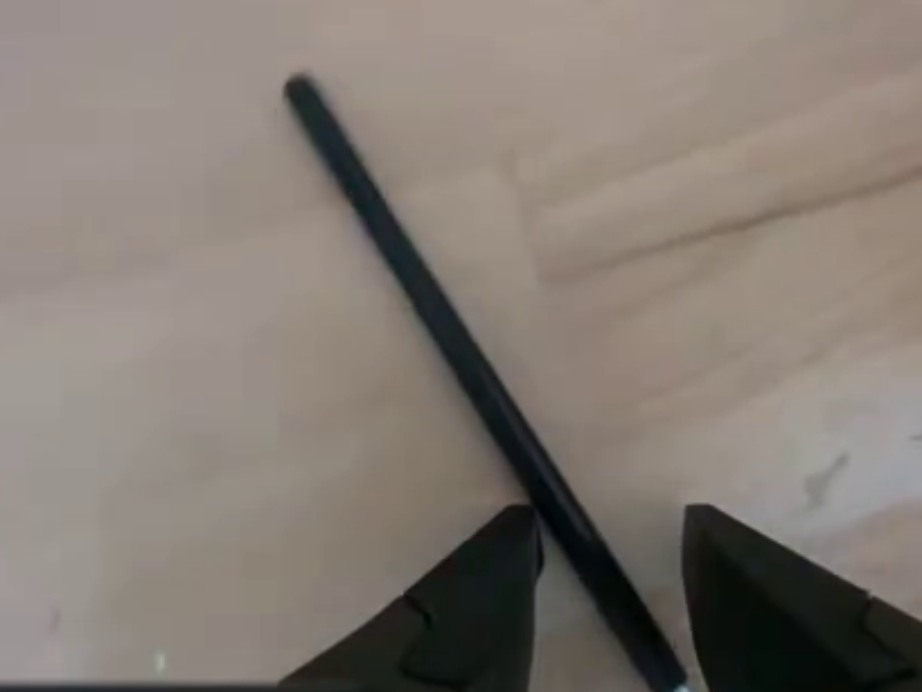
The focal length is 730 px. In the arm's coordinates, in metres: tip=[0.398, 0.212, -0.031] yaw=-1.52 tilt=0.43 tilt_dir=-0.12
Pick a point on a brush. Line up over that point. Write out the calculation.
Brush: at (476, 388)
Spot straight below the gripper: (601, 534)
Error right in the picture ~ -0.019 m
Error up in the picture ~ 0.022 m
Picture right, in the arm's axes = (cos(yaw), sin(yaw)) = (cos(-1.52), sin(-1.52)) = (0.051, -0.999)
Picture up, in the arm's axes = (-sin(yaw), cos(yaw)) = (0.999, 0.051)
Move = error right * picture right + error up * picture up = -0.019 * (0.051, -0.999) + 0.022 * (0.999, 0.051) = (0.021, 0.020) m
Target = tip + move = (0.398, 0.212) + (0.021, 0.020) = (0.419, 0.232) m
Distance to move = sqrt(0.021**2 + 0.020**2) = 0.029 m
Lined up to begin with (within 0.02 m)? 0.029 >= 0.02, so no
